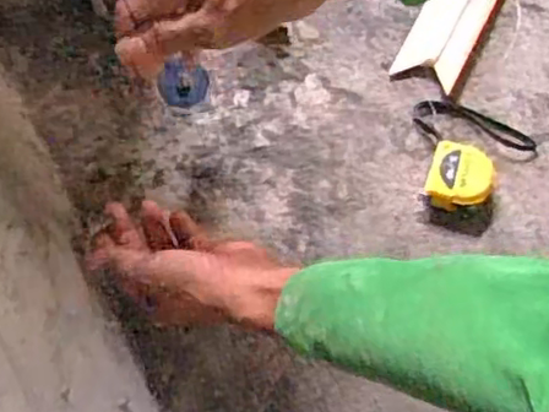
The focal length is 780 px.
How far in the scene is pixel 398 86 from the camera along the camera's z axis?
69.6 centimetres

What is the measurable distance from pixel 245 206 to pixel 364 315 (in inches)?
8.83

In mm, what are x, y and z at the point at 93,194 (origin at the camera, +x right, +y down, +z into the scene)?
(-151, -10, 666)

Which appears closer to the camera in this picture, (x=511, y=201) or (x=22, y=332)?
(x=22, y=332)

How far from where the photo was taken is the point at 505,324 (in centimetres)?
39.7

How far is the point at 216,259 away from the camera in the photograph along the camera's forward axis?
1.837ft

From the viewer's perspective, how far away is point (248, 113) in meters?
0.698

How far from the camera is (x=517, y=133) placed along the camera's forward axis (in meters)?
0.676

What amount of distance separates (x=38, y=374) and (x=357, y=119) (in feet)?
1.251

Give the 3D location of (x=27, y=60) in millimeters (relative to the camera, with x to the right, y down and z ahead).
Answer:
(-215, -127, 700)

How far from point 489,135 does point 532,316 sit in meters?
0.320

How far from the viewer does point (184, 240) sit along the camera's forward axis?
25.22 inches

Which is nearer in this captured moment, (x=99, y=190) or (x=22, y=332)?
(x=22, y=332)

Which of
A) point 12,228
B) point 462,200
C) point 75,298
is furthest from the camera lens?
point 462,200

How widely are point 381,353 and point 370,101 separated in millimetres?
303

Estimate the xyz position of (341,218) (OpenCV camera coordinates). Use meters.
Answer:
(0.057, 0.011, 0.660)

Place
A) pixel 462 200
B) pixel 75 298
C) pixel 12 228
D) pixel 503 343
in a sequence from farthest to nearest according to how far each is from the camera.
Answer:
pixel 462 200 > pixel 75 298 > pixel 12 228 > pixel 503 343

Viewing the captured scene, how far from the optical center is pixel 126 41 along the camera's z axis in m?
0.500

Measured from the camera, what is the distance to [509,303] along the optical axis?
403mm

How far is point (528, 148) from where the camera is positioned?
66.9 cm

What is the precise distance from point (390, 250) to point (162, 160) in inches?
8.35

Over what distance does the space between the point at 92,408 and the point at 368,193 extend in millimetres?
308
